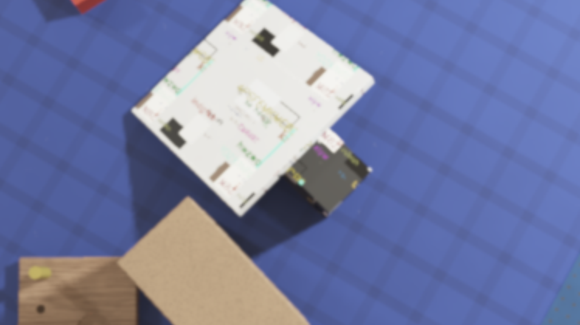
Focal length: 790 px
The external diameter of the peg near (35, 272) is 0.4 inches.
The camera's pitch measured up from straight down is 9 deg.
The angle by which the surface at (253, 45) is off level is 26 deg.
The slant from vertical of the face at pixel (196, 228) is 90 deg.
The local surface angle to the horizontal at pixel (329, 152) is 0 deg.
